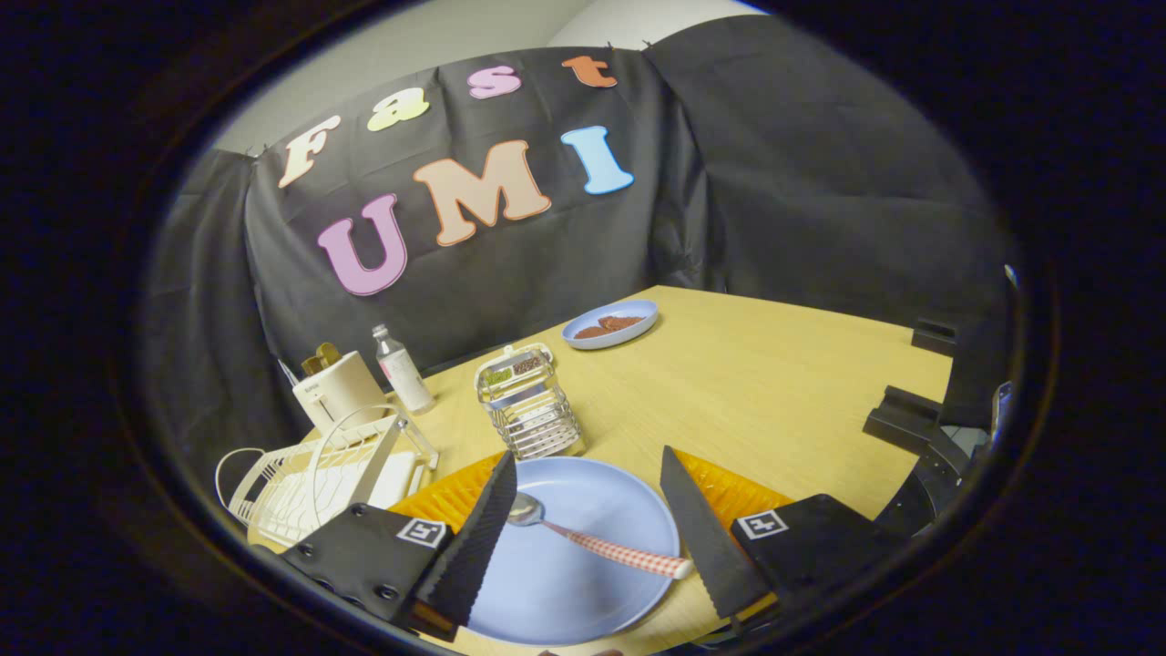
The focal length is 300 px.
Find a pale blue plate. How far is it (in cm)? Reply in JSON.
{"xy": [629, 308], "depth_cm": 66.2}
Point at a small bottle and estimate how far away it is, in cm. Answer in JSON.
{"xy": [398, 367], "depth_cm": 45.7}
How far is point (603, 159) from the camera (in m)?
0.812
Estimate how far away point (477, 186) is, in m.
0.746
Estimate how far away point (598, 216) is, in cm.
86.6
